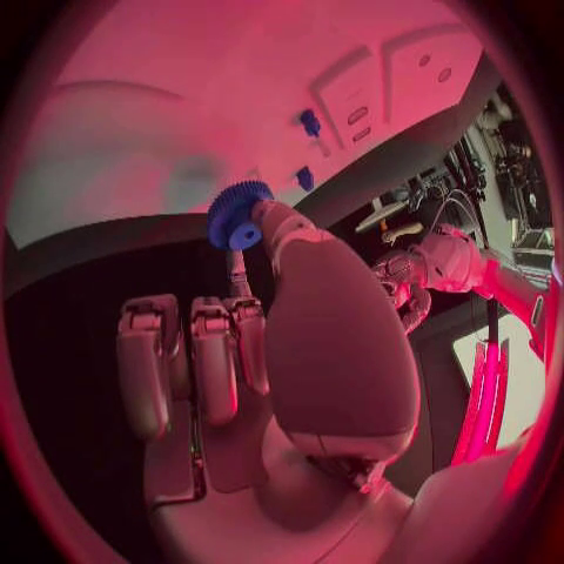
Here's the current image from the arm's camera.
(1) Answer this for the image: the spot at pixel (212, 119) closer to the camera than the spot at pixel (293, 148)?
1: Yes
2: No
Solution: 1
(2) Answer this for the image: the spot at pixel (351, 149) closer to the camera than the spot at pixel (363, 168)?
1: No
2: Yes
Solution: 2
(3) Answer this for the image: the spot at pixel (240, 133) closer to the camera than the spot at pixel (334, 156)?
1: No
2: Yes
Solution: 2
(4) Where along the depth axis is the spot at pixel (353, 120), counting from the camera?
1: 11.9 cm
2: 21.2 cm
3: 6.7 cm
Solution: 1
(5) In three-dimensional space, how far apart are the spot at pixel (334, 156) and the spot at pixel (240, 133)?
1: 26.9 cm
2: 7.6 cm
3: 14.3 cm
Solution: 3
